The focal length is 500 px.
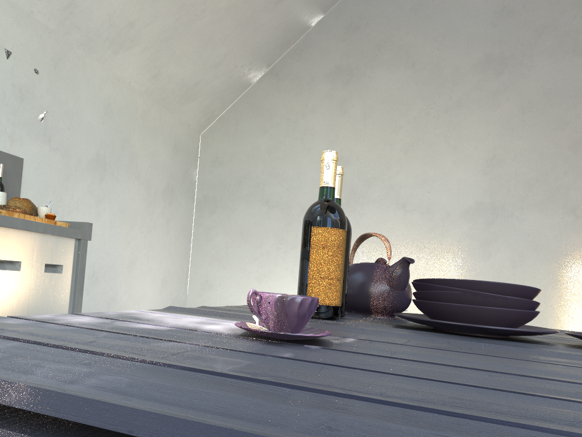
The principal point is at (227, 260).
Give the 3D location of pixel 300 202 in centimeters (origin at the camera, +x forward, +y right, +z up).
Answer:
(487, 70, 57)

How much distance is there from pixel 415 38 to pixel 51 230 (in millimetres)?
3816

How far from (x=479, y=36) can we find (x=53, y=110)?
367 centimetres

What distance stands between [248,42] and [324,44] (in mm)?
848

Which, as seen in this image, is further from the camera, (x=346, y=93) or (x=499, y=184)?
(x=346, y=93)

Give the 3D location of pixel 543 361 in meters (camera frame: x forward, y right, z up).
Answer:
(0.63, 0.40, -0.13)

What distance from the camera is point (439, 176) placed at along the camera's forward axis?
441 cm

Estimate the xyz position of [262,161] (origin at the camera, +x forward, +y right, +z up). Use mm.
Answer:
(5042, 342, 1004)

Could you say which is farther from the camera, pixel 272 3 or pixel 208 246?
pixel 208 246

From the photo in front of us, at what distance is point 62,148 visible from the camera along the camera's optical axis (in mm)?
3387

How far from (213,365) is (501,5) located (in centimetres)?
513

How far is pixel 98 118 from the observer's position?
3.71 m

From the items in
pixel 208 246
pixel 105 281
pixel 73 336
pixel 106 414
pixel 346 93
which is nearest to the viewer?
pixel 106 414

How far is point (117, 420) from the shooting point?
0.81ft

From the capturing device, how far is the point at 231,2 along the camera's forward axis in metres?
3.99

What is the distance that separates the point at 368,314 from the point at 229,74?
3975 millimetres

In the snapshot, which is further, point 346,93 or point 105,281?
point 346,93

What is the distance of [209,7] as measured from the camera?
389 cm

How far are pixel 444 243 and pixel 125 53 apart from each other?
3.07m

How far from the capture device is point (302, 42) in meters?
4.96

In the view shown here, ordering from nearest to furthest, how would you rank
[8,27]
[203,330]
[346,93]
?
[203,330] < [8,27] < [346,93]

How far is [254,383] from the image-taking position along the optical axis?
325 mm

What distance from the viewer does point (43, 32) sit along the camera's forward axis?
316cm
